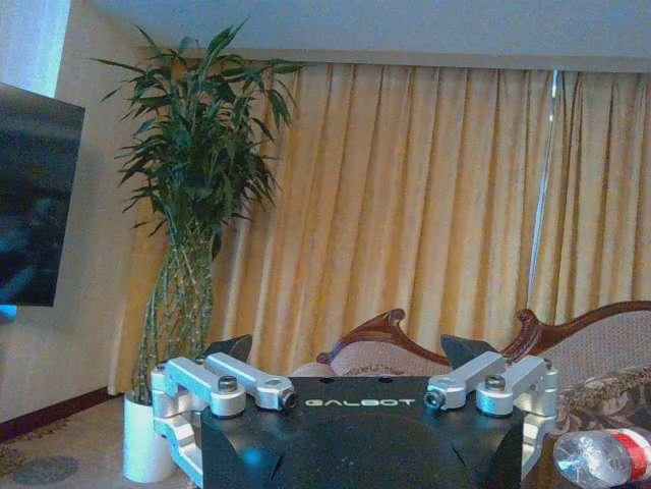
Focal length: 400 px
What's the distance to the spot at (x=433, y=51) from the camera position? Tell me briefly.
Its depth is about 2.16 metres.
Between the spot at (x=606, y=359) and the spot at (x=583, y=294), which is further from where the shot was taken? Tell me briefly.
The spot at (x=583, y=294) is the more distant one.
What is the depth value of the spot at (x=358, y=334)? Tell me briefly.
The camera is 1.85 metres from the spot at (x=358, y=334).
